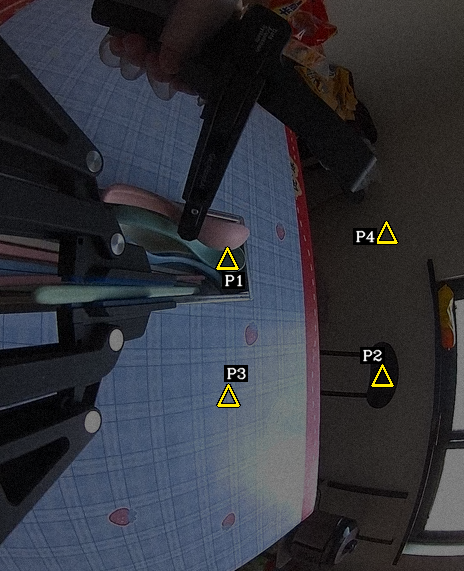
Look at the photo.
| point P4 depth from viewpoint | 1019mm |
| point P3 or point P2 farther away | Point P2 |
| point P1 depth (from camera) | 281mm |
